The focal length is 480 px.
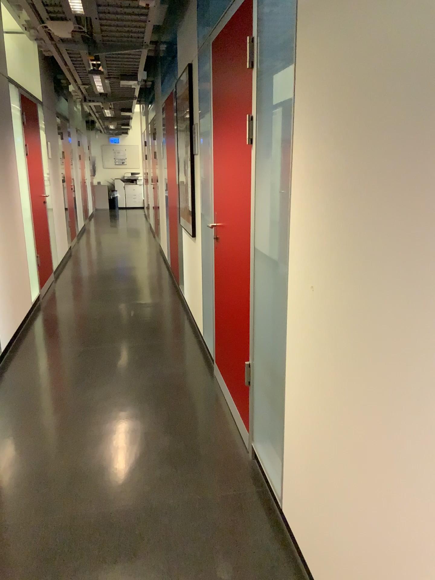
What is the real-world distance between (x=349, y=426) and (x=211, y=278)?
196 centimetres

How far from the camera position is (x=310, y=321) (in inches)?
59.9

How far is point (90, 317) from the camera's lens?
15.5ft

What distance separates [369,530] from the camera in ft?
3.85

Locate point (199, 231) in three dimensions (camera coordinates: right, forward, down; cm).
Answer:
(-13, 360, -39)

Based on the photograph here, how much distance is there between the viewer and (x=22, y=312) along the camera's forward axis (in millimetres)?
4180

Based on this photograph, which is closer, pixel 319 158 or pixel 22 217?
pixel 319 158

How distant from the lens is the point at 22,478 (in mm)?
2254

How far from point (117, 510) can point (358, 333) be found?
142 cm

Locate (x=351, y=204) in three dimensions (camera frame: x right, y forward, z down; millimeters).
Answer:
(333, 1194, -197)

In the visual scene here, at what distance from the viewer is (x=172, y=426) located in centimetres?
270

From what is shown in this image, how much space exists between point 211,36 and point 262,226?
1.36 meters

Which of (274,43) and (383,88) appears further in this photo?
(274,43)

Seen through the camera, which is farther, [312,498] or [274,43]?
[274,43]

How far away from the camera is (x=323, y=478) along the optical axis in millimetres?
1449

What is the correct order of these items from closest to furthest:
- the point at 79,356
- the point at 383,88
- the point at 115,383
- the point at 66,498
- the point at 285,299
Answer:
the point at 383,88, the point at 285,299, the point at 66,498, the point at 115,383, the point at 79,356

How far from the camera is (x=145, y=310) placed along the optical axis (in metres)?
4.87

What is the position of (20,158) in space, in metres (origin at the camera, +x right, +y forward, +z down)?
(-1.74, 4.27, -1.11)

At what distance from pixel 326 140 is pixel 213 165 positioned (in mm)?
1582

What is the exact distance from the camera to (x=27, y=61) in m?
4.54

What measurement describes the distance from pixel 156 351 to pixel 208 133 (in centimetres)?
172

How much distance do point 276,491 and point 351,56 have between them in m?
1.56

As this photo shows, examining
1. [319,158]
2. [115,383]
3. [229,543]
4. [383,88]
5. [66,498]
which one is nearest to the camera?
[383,88]
